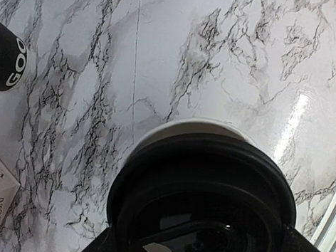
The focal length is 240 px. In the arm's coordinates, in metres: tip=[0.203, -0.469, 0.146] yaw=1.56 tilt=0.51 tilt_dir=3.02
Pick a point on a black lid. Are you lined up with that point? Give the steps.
Black lid: pixel (203, 204)
Going straight down, the gripper lands at: (199, 240)
Offset right in the picture ≈ 0.002 m
Offset up in the picture ≈ 0.019 m
Picture right, in the arm's axes = (cos(yaw), sin(yaw)) = (cos(1.56), sin(1.56)) = (0.011, 1.000)
Picture up, in the arm's axes = (-sin(yaw), cos(yaw)) = (-1.000, 0.011)
Move = offset right × picture right + offset up × picture up = 0.002 × (0.011, 1.000) + 0.019 × (-1.000, 0.011) = (-0.019, 0.002) m
Goal = tip + move = (0.203, -0.469) + (-0.019, 0.002) = (0.184, -0.467) m
Distance to move = √((-0.019)² + 0.002²) = 0.019 m
Lined up (within 0.02 m)? 0.019 < 0.02, so yes
